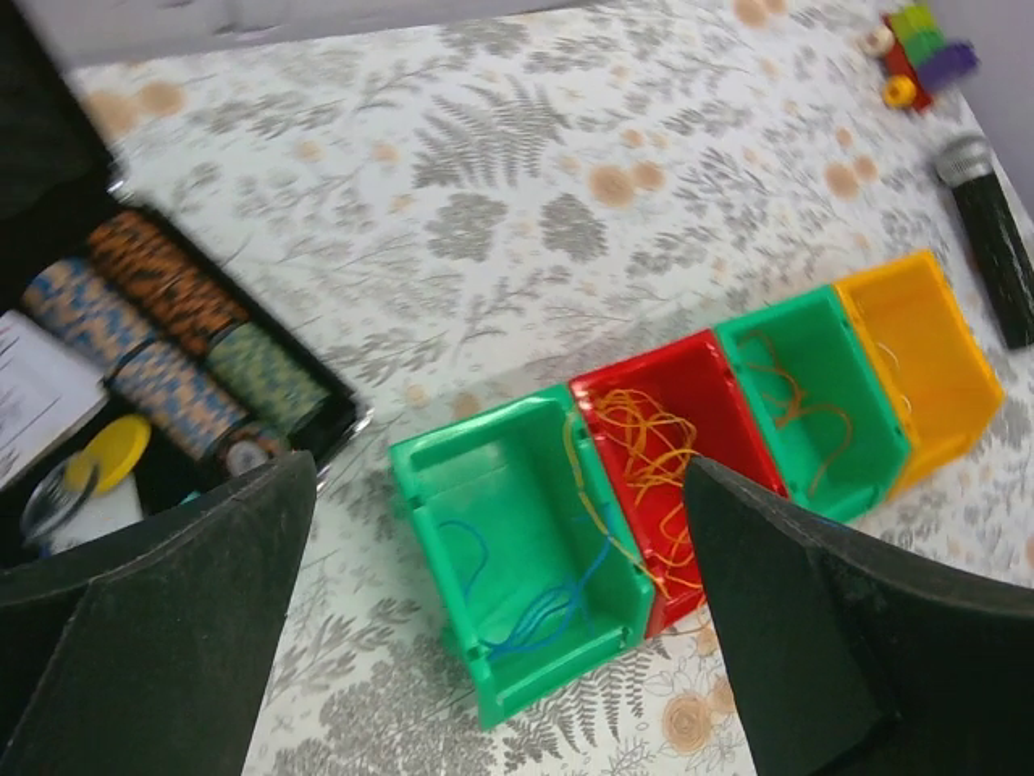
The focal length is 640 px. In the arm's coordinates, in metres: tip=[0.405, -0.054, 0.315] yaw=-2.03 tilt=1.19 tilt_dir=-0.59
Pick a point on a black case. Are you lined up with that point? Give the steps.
Black case: at (58, 170)
Where the gripper would land if lowered vertically: (372, 544)
Gap right in the image ~ -0.200 m
Gap up in the image ~ 0.203 m
Image right, in the arm's axes = (cos(yaw), sin(yaw)) = (cos(-2.03), sin(-2.03)) = (-0.443, -0.896)
Image up, in the arm's axes = (-sin(yaw), cos(yaw)) = (0.896, -0.443)
Move = gap right * image right + gap up * image up = -0.200 * (-0.443, -0.896) + 0.203 * (0.896, -0.443) = (0.270, 0.089) m
New position = tip + move = (0.405, -0.054) + (0.270, 0.089) = (0.675, 0.035) m
Length of the move = sqrt(0.270**2 + 0.089**2) = 0.284 m
Lined up (within 0.02 m)? 0.284 >= 0.02, so no
